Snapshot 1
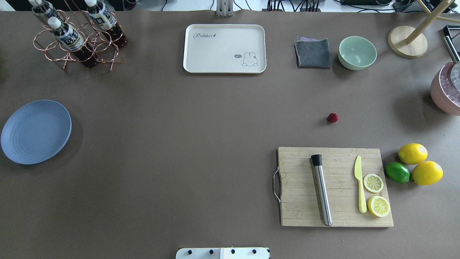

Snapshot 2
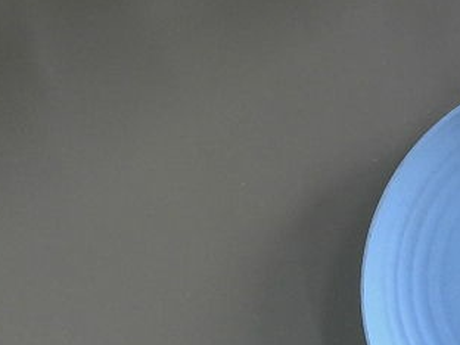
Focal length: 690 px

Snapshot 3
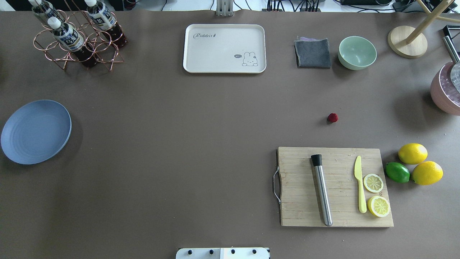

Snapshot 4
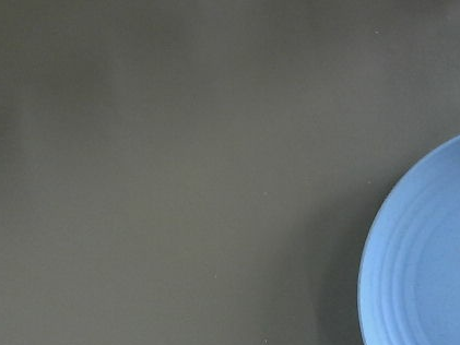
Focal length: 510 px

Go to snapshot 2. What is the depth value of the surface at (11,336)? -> Approximately 374 millimeters.
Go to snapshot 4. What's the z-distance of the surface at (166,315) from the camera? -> Approximately 339 millimeters.
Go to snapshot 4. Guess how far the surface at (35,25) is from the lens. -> Approximately 352 millimeters.
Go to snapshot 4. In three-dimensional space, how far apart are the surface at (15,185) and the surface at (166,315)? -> Approximately 133 millimeters.
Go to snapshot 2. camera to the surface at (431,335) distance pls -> Approximately 357 millimeters.
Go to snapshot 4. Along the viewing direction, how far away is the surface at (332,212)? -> Approximately 343 millimeters.
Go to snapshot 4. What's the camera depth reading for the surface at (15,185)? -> Approximately 346 millimeters.
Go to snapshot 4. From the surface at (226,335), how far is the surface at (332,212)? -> Approximately 110 millimeters.
